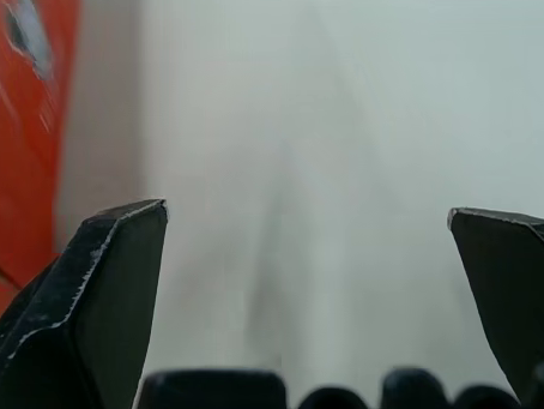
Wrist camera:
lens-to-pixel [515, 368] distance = 8 cm
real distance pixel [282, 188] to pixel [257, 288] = 4 cm
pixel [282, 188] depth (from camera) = 17 cm
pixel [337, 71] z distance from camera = 21 cm
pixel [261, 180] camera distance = 17 cm
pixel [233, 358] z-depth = 14 cm
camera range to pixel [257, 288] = 15 cm
